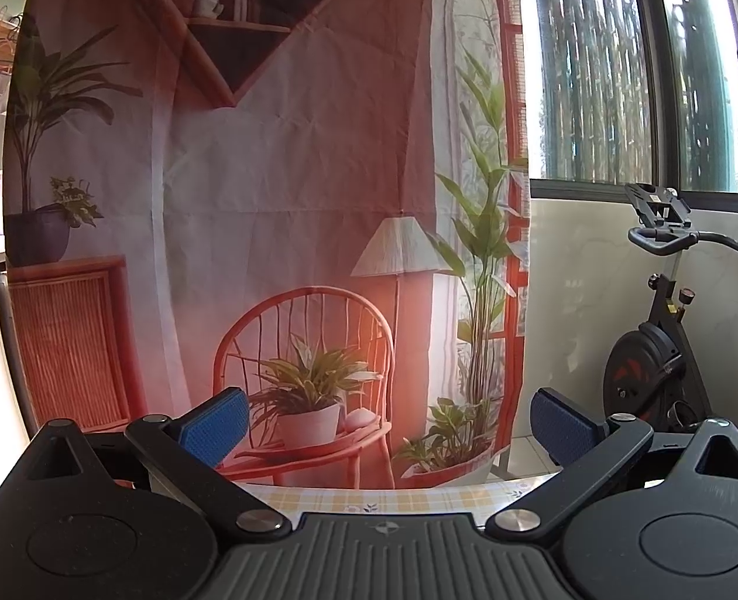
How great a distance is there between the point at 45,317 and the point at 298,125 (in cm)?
55.4

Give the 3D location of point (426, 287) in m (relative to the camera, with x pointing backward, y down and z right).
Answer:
(-0.998, -0.029, 0.132)

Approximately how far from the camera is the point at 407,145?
90.0cm

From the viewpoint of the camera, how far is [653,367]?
1233mm

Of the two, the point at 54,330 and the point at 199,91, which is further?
the point at 199,91

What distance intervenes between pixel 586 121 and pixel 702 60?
0.648 metres

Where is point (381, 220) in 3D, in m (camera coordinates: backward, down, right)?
(-0.888, -0.162, 0.026)

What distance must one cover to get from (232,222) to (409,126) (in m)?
0.438

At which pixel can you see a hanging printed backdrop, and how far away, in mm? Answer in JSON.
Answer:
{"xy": [280, 156], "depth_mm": 746}

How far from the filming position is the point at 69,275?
22.43 inches

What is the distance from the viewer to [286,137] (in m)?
0.746

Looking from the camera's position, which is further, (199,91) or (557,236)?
(557,236)

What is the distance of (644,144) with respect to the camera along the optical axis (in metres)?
1.618

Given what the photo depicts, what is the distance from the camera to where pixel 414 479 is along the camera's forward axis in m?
1.099

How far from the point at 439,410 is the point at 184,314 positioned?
0.690 meters

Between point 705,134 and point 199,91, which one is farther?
point 705,134

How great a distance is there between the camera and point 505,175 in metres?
1.100

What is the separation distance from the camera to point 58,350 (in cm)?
57.4
